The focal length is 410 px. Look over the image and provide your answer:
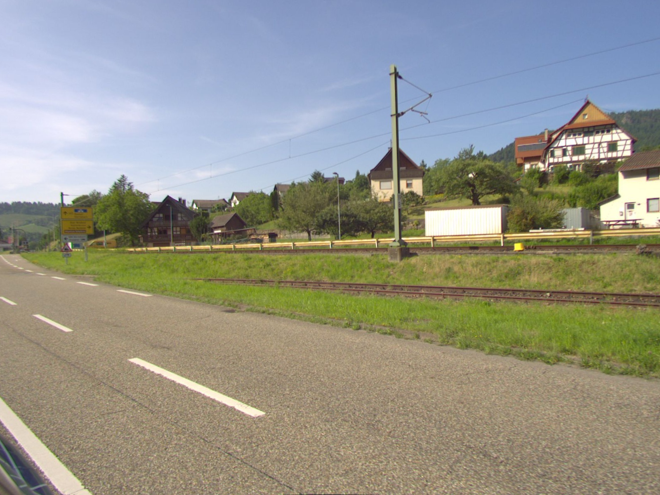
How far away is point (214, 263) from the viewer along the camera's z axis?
22.9 metres

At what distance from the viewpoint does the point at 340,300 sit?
10546 millimetres

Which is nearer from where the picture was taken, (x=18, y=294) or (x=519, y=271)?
(x=519, y=271)

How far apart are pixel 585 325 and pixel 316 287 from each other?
9.92 meters

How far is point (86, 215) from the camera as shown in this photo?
114ft

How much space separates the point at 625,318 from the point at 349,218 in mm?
34245

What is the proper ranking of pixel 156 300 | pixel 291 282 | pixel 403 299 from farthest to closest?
1. pixel 291 282
2. pixel 156 300
3. pixel 403 299

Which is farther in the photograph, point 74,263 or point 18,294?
point 74,263

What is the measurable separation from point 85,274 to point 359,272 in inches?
776

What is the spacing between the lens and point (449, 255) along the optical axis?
16048mm

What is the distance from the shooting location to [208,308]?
35.9 ft

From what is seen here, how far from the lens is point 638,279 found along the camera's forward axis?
10.8m

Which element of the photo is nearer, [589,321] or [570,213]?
[589,321]

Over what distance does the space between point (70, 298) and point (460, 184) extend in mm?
41204

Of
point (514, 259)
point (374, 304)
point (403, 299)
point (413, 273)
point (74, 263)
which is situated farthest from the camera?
point (74, 263)

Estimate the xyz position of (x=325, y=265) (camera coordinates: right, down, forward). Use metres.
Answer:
(-0.20, 0.75, 18.10)

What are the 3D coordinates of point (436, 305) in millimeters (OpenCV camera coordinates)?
(2567, 1371, 9936)

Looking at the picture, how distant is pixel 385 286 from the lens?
14093 millimetres

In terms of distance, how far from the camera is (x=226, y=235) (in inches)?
2761

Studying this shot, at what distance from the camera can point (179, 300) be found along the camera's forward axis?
12.9 meters

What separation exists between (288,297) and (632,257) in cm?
980

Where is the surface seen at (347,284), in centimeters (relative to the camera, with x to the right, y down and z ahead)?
(67, 131, 1523)

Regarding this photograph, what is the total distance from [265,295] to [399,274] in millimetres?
5675
